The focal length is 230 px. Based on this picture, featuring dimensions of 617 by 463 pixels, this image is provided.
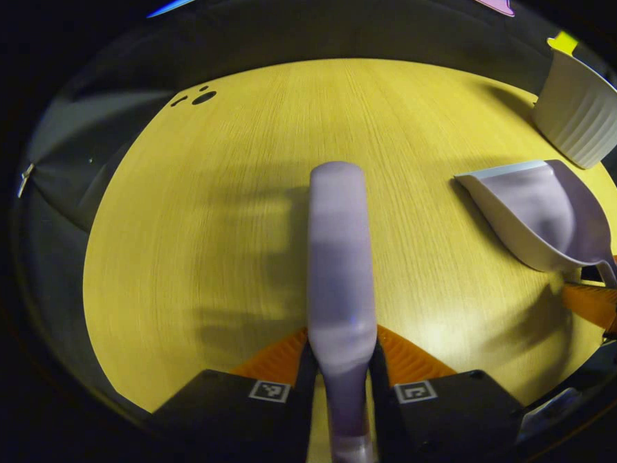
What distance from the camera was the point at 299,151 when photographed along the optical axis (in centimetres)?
21.7

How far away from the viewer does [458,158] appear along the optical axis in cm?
19.2

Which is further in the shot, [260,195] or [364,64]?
[364,64]

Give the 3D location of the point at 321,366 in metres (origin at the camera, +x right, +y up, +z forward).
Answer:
(0.004, -0.079, 0.095)

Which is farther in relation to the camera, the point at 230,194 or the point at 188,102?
the point at 188,102

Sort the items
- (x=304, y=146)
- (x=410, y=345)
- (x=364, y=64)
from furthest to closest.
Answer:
(x=364, y=64) > (x=304, y=146) > (x=410, y=345)

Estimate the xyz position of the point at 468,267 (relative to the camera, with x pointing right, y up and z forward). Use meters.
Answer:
(0.130, -0.035, 0.145)

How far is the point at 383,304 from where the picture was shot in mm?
147

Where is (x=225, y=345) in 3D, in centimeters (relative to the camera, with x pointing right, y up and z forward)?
(-6.9, -10.0, 14.5)

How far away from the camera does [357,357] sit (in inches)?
3.61

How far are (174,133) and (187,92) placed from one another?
0.709 ft

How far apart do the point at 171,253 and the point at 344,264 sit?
172 millimetres

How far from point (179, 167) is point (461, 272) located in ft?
1.077

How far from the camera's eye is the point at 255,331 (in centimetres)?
14.8

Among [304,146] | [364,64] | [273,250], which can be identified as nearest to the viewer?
[273,250]

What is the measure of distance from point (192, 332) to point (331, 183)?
174 mm

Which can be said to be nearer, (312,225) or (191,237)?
(312,225)

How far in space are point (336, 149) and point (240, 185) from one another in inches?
4.14

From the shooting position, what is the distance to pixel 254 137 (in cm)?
23.7

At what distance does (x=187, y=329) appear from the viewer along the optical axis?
15.4 cm

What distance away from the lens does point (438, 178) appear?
184 millimetres

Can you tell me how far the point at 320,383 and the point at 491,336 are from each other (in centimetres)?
14.4

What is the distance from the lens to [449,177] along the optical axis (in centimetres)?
18.3
